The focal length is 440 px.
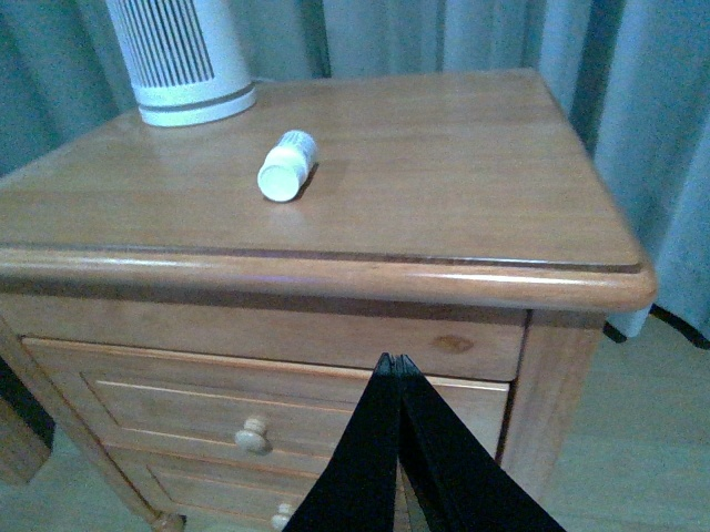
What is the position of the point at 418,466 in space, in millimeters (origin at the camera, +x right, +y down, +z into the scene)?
(11, 33, 75)

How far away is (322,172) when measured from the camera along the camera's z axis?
32.4 centimetres

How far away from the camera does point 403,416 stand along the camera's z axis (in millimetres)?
81

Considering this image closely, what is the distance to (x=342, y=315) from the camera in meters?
0.264

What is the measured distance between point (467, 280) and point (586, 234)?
69 millimetres

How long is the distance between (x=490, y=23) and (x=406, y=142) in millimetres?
349

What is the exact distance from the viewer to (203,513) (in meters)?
0.504

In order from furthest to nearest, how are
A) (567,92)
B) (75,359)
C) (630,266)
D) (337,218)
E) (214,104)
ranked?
1. (567,92)
2. (214,104)
3. (75,359)
4. (337,218)
5. (630,266)

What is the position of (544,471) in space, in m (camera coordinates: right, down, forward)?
(0.138, 0.147, 0.321)

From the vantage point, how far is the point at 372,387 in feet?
0.283

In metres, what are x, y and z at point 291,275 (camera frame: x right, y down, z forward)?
(-0.034, 0.002, 0.235)

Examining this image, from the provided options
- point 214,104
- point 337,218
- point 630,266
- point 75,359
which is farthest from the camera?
point 214,104

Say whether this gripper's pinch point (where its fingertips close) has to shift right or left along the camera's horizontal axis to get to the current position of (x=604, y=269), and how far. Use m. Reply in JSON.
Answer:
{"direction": "right", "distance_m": 0.109}

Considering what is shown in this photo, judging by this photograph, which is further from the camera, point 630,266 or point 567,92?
point 567,92

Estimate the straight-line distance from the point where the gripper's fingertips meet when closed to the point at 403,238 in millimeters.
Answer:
146

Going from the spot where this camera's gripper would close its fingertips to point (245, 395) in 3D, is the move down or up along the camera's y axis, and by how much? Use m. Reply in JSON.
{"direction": "down", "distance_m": 0.072}

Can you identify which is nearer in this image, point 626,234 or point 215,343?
point 626,234

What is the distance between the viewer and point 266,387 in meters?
0.324

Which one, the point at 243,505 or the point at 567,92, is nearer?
the point at 243,505

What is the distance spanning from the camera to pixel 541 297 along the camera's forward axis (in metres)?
0.211

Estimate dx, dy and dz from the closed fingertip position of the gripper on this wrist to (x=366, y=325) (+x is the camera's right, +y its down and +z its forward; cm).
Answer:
(-0.1, 1.0, 16.4)

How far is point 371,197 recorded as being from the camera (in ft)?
0.928

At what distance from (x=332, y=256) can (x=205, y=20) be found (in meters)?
0.323

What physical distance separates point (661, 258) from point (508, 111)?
1.536 ft

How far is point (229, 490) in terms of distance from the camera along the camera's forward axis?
44.8 centimetres

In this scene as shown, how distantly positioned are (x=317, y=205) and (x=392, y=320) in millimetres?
87

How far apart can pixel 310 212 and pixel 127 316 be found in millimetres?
151
